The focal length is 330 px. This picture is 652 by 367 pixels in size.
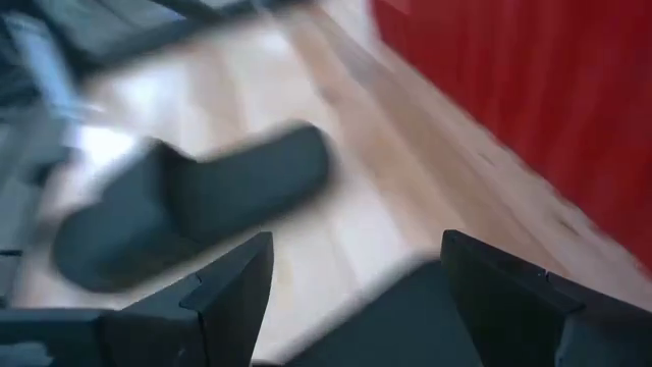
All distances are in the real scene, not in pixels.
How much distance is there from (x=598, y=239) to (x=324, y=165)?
0.624 feet

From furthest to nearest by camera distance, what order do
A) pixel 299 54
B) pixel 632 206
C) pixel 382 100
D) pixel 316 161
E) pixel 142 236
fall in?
pixel 299 54
pixel 382 100
pixel 316 161
pixel 142 236
pixel 632 206

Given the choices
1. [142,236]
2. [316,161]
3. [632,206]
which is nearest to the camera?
[632,206]

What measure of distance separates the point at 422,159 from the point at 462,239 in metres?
0.195

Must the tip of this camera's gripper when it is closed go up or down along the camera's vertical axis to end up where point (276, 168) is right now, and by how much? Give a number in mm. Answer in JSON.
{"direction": "up", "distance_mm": 33}

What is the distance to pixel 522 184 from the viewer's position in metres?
0.247

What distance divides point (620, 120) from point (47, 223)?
0.484 meters

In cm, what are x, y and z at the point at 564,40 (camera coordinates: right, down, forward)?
(12.4, -7.6, 17.2)

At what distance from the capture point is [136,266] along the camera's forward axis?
9.55 inches

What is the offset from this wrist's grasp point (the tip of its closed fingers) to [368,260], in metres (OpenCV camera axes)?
(0.019, 0.035, 0.129)

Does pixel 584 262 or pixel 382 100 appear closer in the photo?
pixel 584 262

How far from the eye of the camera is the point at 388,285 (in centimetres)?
19.3

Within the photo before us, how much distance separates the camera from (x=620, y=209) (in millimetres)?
191

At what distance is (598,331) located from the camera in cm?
5.2

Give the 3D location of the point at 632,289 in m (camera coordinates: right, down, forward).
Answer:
(0.174, 0.059, 0.188)

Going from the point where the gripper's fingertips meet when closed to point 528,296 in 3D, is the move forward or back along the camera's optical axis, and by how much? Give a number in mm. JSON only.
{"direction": "back", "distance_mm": 42}

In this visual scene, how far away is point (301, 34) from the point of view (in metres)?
0.488

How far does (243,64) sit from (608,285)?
45.8 cm

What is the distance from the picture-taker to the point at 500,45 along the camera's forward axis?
218 mm

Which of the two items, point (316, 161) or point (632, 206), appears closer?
point (632, 206)

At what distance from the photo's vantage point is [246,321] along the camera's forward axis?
81mm

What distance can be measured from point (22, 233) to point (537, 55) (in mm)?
484

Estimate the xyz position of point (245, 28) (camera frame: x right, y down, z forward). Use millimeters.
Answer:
(-136, -261, 546)

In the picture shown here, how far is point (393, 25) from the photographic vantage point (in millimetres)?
359

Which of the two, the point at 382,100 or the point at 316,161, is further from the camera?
the point at 382,100

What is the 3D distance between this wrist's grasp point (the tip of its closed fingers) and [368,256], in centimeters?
13.5

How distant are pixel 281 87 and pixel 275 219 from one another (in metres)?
0.209
